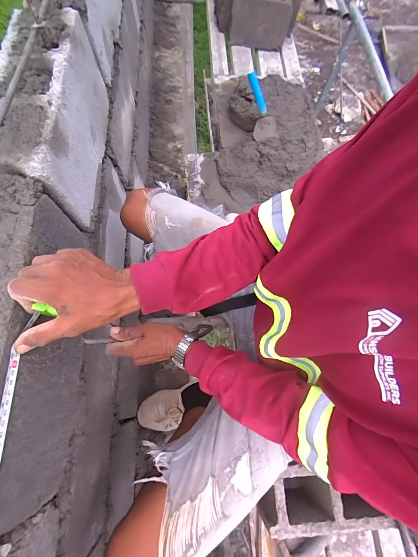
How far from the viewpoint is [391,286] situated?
0.207 meters

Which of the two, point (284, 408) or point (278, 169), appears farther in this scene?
point (278, 169)

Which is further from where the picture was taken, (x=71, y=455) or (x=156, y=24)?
(x=156, y=24)

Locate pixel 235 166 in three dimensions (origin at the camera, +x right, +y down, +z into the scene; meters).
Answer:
(0.105, -0.439, 1.065)

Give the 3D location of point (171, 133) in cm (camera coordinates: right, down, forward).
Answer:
(-18.9, -73.0, 137.3)

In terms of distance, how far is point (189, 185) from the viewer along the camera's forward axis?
1092 millimetres

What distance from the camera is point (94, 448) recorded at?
516mm

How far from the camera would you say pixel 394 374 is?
20.6cm

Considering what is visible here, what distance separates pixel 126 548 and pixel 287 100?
1.449 meters

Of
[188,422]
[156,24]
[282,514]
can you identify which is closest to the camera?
[282,514]

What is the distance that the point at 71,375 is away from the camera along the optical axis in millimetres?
438

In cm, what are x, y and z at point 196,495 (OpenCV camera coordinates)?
(-1.9, 33.3, 41.6)

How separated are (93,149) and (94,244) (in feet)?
0.681

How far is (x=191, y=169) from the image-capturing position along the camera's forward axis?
1125mm

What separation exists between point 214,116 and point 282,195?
1.148 metres

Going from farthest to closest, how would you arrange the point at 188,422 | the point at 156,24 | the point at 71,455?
the point at 156,24 > the point at 188,422 > the point at 71,455

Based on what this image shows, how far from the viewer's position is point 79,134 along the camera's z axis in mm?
520

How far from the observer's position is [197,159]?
114.7 cm

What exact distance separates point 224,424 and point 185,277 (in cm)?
29.9

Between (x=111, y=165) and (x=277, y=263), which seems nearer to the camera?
(x=277, y=263)

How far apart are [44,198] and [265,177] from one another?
2.723 ft

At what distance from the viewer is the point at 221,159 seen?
1.114 meters

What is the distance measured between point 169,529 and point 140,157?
115.1cm
